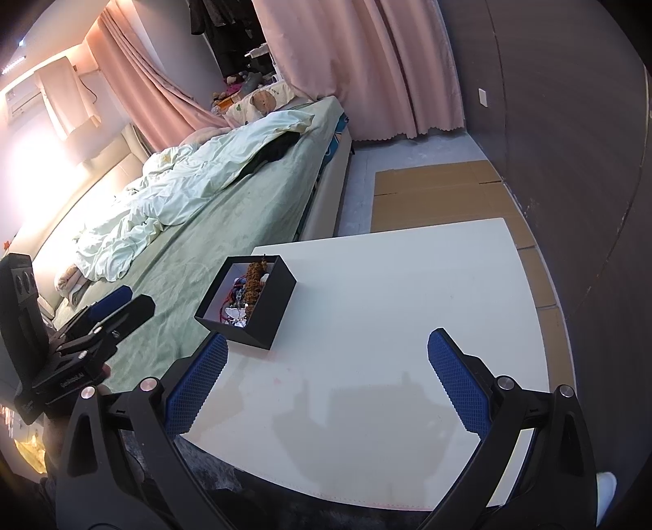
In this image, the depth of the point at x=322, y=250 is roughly 41.1 cm.
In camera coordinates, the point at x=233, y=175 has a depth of 77.9 cm.
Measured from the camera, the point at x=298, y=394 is 26.1 cm away.
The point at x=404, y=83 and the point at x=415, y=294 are 149.0 cm apart.
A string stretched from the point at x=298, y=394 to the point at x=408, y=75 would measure 165.0 cm.
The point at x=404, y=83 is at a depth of 119.3 cm.
